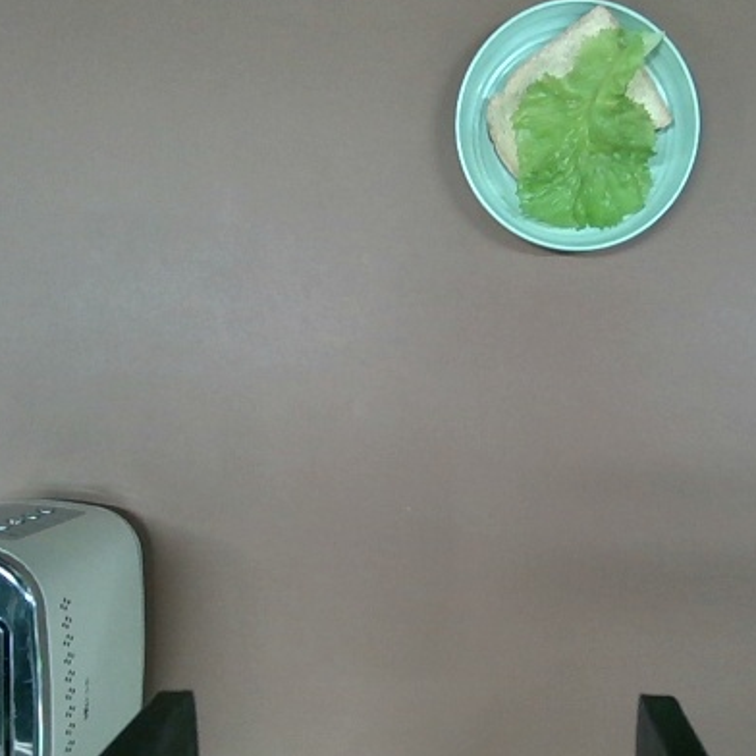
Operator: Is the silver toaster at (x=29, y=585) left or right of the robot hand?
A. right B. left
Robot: B
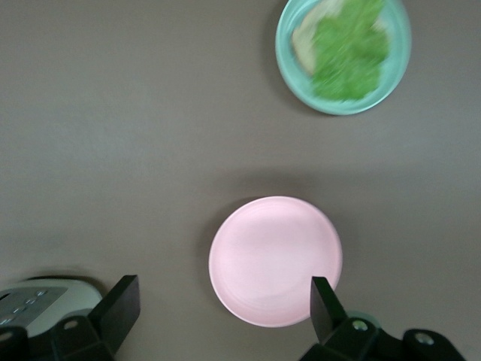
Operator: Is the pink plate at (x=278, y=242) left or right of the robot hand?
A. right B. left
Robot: A
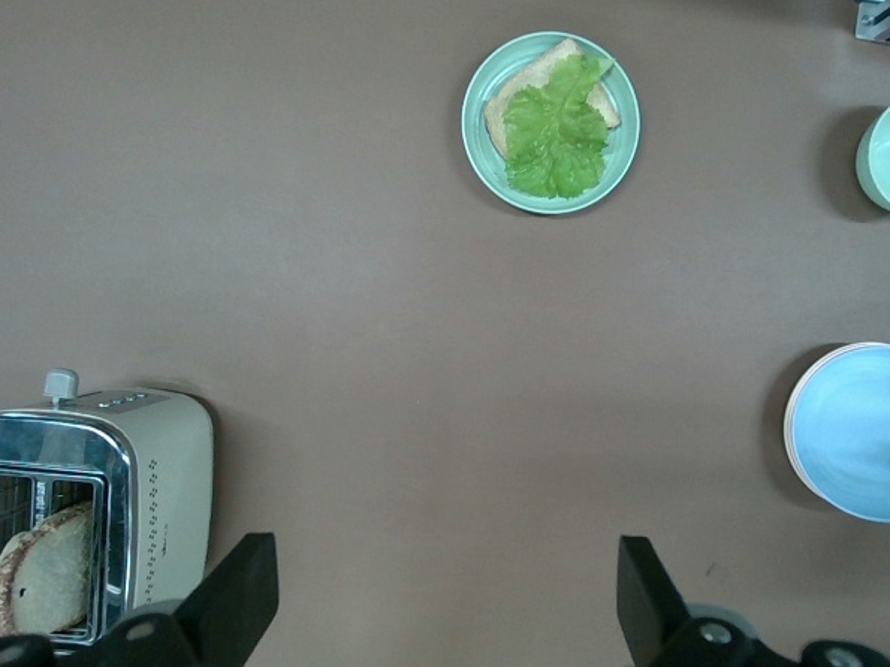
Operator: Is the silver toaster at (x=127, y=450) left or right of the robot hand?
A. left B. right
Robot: A
